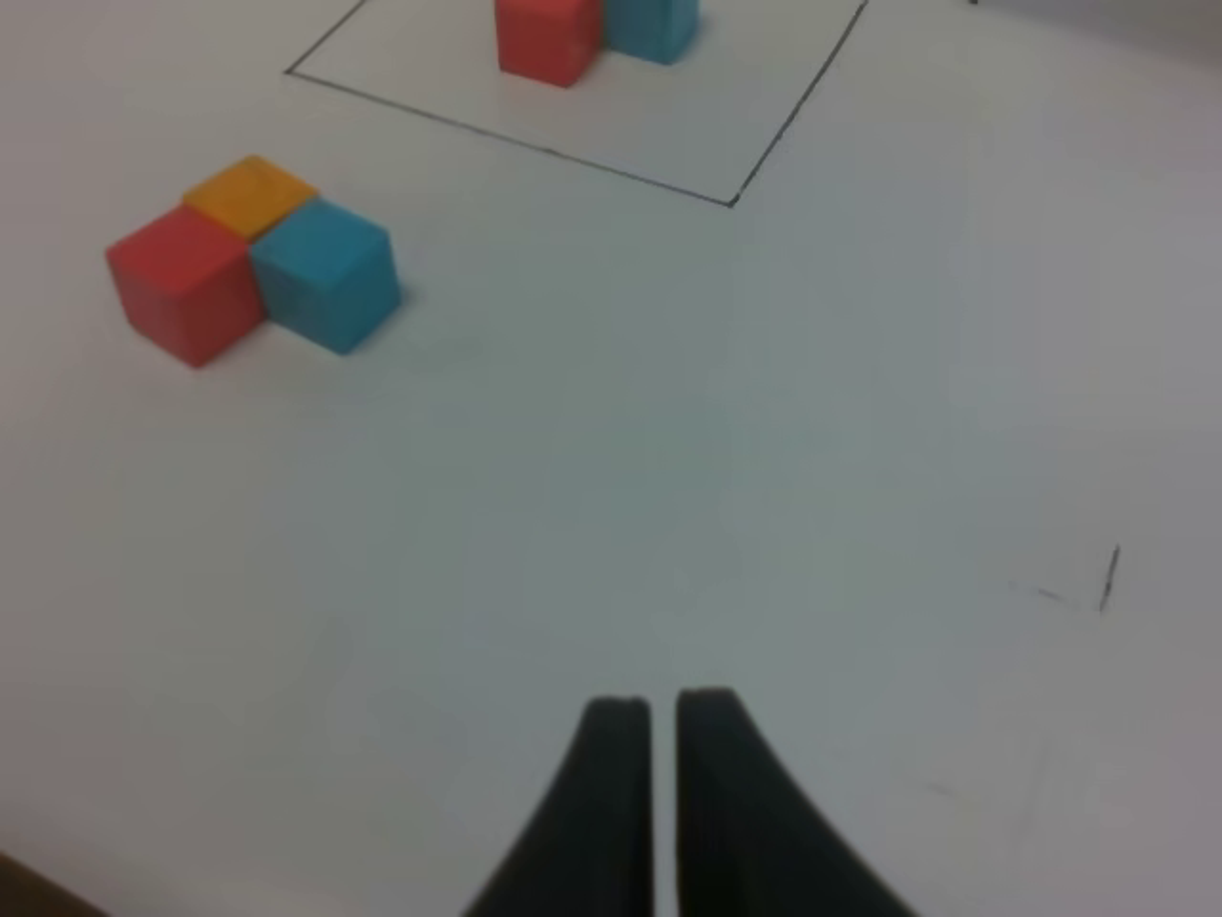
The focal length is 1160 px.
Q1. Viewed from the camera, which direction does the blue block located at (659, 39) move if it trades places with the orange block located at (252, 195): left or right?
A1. left

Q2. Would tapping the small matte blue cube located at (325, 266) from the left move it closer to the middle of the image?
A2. yes

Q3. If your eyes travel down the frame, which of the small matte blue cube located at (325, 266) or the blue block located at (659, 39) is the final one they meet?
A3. the small matte blue cube

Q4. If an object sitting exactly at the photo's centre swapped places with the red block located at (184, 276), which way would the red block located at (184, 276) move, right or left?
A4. right

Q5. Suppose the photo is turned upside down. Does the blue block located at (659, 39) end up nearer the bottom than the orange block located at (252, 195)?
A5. yes

